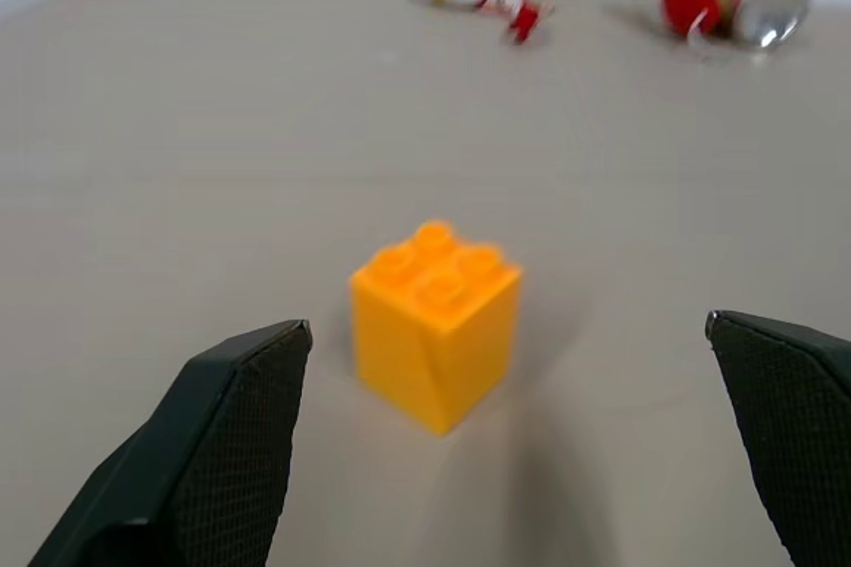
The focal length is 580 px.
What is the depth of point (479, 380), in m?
0.162
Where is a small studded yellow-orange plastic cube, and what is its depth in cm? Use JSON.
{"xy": [436, 298], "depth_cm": 14.4}
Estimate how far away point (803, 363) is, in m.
0.075
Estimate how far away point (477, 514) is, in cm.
13.8
